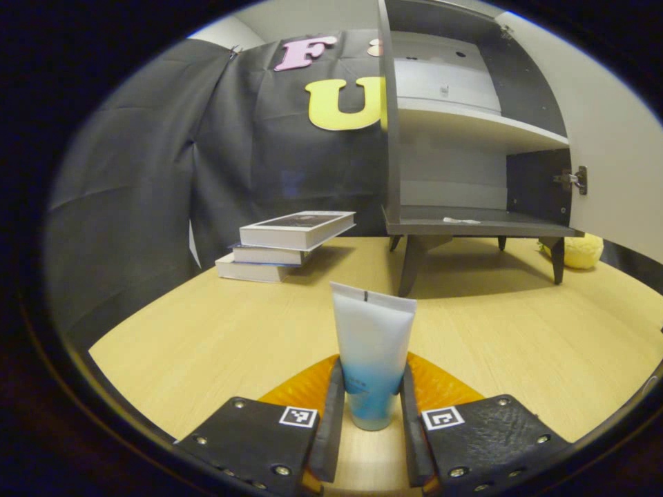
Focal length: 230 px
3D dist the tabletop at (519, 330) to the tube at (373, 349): 25 centimeters
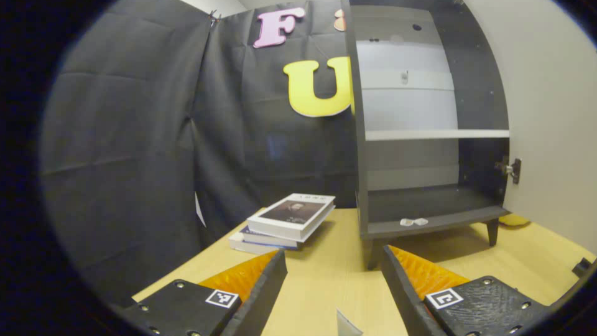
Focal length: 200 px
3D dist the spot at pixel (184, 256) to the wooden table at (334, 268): 72 centimeters
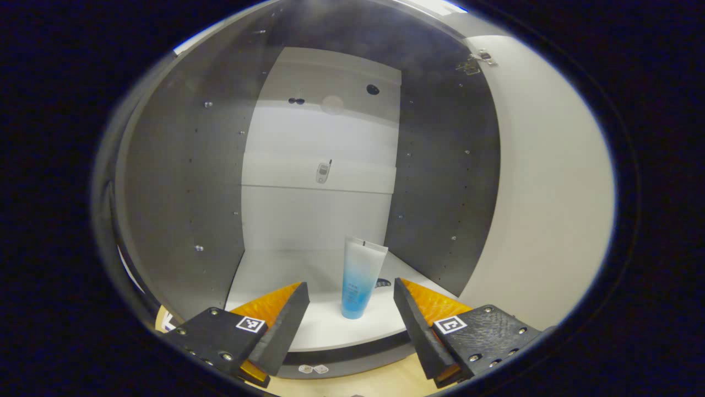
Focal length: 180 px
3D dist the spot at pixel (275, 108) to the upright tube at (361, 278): 39 centimeters
